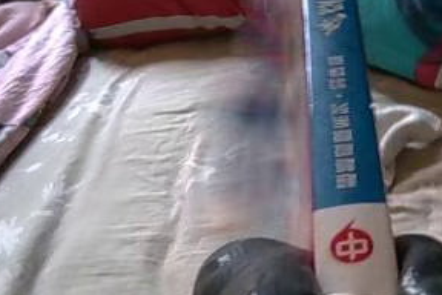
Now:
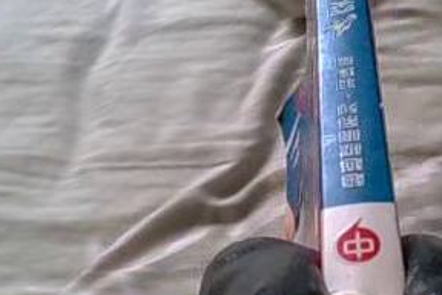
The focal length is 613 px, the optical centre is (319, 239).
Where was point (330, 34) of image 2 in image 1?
moved
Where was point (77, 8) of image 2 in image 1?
[147, 217]
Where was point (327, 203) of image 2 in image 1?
moved
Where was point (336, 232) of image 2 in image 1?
moved
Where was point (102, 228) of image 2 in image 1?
out of view
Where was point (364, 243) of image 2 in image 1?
moved
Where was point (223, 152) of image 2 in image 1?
out of view
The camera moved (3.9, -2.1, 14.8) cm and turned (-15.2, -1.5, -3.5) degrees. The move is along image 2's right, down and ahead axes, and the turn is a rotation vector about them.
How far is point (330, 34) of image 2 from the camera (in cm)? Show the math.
In image 1: it moved, so can't triangulate
Depth by eye ≈ 12.6 cm
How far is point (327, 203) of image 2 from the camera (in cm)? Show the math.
In image 1: it moved, so can't triangulate
Depth by eye ≈ 9.3 cm
